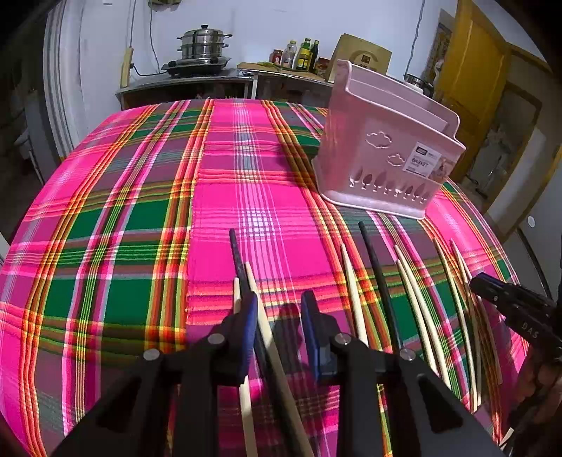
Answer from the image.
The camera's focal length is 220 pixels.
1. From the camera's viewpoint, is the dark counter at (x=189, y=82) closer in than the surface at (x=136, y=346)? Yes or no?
no
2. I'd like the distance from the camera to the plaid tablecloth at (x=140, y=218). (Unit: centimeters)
16.2 cm
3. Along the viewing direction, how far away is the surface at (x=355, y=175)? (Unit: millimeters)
192 mm
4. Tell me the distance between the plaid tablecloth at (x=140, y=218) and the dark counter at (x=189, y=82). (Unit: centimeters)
101.1 cm
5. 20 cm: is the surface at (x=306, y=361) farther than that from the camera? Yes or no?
no
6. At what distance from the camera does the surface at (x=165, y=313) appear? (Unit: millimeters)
118 mm
